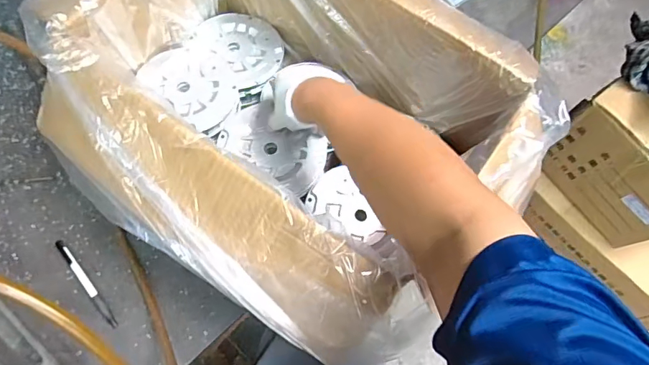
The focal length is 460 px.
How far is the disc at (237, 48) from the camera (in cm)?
65.5
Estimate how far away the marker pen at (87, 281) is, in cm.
60.0
